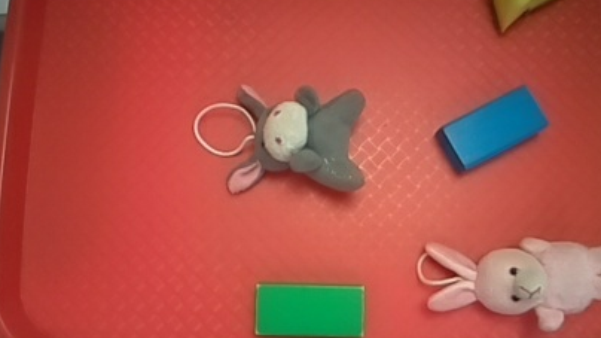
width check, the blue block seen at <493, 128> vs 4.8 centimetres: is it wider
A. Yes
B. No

B

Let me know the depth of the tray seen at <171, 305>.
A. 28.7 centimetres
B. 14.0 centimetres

A

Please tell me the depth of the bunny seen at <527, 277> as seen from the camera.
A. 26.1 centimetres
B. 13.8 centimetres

A

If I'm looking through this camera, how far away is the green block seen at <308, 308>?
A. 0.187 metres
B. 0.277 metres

B

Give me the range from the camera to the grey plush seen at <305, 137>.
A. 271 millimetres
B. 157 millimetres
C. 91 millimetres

A

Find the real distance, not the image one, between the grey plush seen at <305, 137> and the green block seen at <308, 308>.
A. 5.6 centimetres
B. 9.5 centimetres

B

